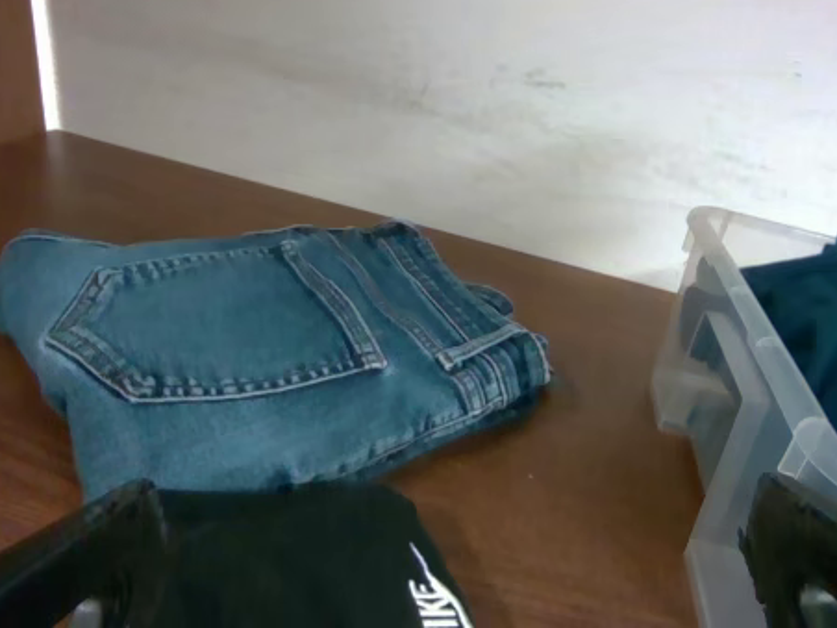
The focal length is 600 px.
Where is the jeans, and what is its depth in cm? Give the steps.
Position in the image: (265, 360)
Edge pixels: (30, 365), (544, 352)
Apparent size = √((544 − 30)² + (365 − 352)²) = 514 px
True size ≈ 26.5 cm
Distance from the camera = focal length × true size / apparent size = 600 × 26.5 / 514 = 30.9 cm
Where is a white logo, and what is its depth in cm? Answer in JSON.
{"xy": [434, 590], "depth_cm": 23.3}
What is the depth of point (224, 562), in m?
0.21
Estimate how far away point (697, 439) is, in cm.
38.4
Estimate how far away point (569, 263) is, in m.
0.64
